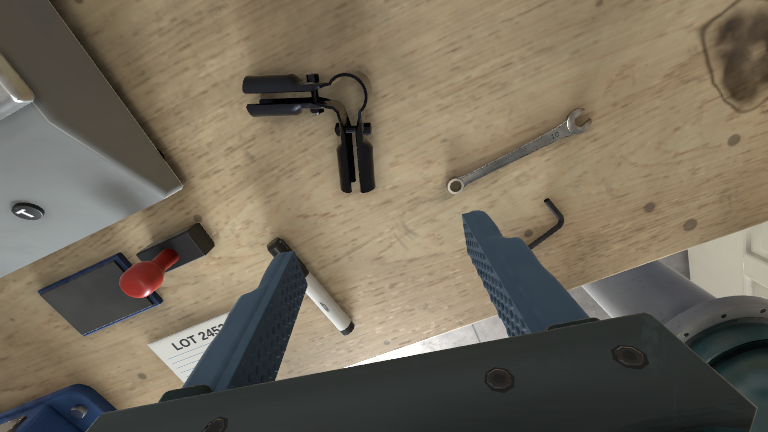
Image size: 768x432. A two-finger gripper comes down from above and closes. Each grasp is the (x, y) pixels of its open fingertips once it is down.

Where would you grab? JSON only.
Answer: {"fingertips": [[137, 245], [173, 287]]}

